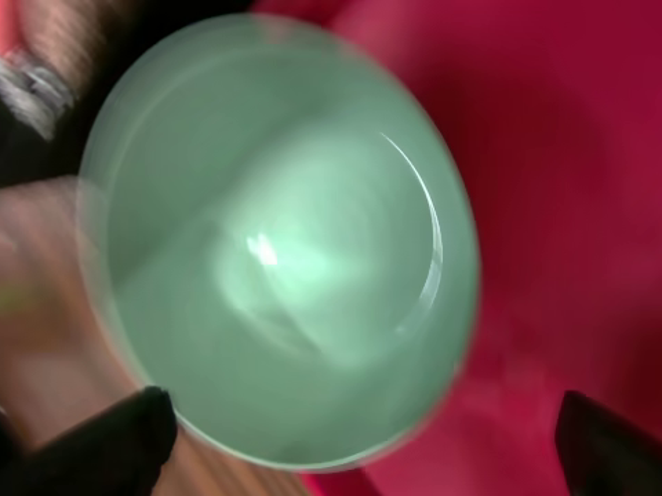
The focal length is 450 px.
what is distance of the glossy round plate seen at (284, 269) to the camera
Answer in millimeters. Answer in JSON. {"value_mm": 152}
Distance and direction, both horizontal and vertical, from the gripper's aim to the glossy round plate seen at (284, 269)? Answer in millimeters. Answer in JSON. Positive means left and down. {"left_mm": 26, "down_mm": -1}
